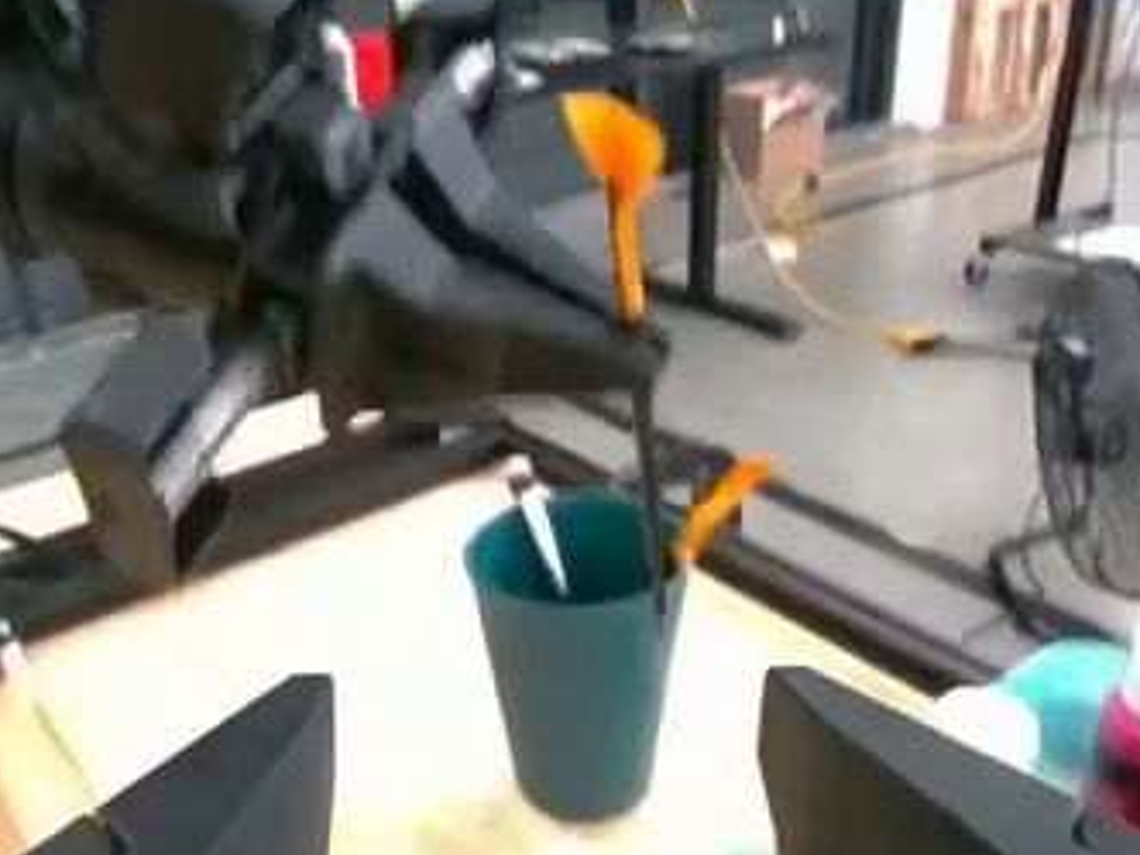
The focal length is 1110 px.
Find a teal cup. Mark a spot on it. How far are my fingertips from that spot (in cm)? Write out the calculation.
Where the fingertips would meet: pixel (569, 709), depth ~ 10.9 cm
Teal cup: pixel (571, 650), depth ~ 37.7 cm
Ahead = object depth - fingertip depth = 37.7 - 10.9 = 26.8 cm
Right of the fingertips ~ 2.7 cm
Down from the fingertips ~ 2.6 cm
Total distance = sqrt(ahead**2 + right**2 + down**2) = sqrt(26.8**2 + 2.7**2 + 2.6**2) = 27.1 cm
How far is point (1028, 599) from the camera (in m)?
1.947
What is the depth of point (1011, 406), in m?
2.647
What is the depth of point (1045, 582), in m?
2.004
